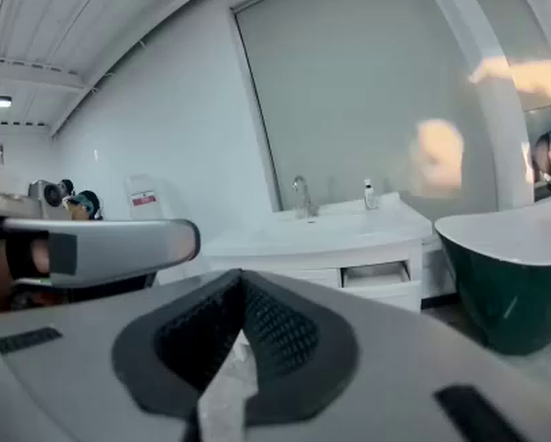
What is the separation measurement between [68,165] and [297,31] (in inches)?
143.44

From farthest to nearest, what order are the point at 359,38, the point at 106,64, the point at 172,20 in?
the point at 106,64, the point at 172,20, the point at 359,38

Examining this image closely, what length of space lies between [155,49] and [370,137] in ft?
6.366

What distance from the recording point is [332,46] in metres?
1.029

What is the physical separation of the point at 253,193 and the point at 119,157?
1559 millimetres

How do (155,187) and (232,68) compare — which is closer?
(232,68)

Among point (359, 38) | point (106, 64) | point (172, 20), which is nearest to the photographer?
point (359, 38)

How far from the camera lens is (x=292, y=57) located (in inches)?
44.00

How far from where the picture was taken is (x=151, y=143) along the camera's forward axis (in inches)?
58.30

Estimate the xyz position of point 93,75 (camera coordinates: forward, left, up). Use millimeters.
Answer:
(1319, 1980, 1492)

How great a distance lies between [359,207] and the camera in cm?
111.2

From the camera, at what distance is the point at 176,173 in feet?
4.843

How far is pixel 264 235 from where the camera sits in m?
1.049

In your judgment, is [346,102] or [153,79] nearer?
[346,102]

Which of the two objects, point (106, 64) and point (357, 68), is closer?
point (357, 68)

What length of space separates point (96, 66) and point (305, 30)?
2.223 meters

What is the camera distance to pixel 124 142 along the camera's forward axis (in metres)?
1.593

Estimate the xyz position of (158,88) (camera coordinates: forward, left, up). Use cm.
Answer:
(131.1, 99.0, 109.2)

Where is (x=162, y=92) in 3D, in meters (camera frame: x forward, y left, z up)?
(1.310, 0.937, 1.040)

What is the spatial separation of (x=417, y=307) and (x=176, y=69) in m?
2.053

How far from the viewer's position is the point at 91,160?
6.161 ft

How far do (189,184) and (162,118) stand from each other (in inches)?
24.67

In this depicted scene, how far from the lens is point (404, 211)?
84.2cm
